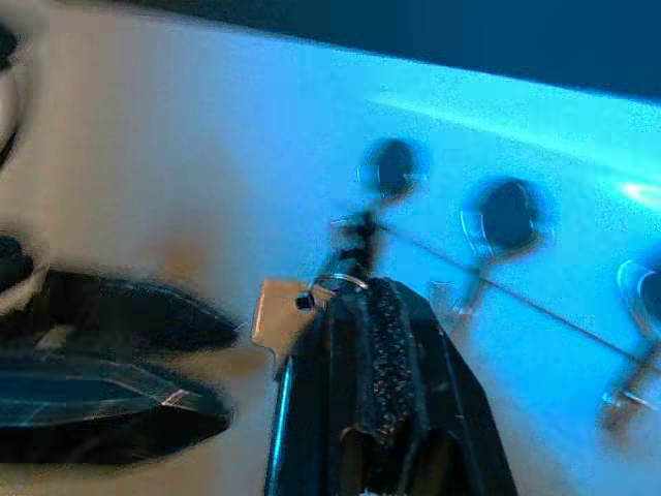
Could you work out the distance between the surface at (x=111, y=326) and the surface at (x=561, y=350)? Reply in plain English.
Straight line: 137 millimeters.
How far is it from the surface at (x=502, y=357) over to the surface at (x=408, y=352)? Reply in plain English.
My estimate is 53 millimeters.
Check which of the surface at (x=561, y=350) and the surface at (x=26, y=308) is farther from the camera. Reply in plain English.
The surface at (x=26, y=308) is deeper.
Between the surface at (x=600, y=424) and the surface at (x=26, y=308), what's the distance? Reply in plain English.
Somewhere around 173 millimeters.
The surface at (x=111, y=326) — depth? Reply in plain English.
Somewhere near 140 millimeters.
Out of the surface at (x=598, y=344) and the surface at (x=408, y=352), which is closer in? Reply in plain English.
The nearer one is the surface at (x=408, y=352).
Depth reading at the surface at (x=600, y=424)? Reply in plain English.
100 millimeters or so.
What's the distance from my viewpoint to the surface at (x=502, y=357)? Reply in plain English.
115 millimeters or so.
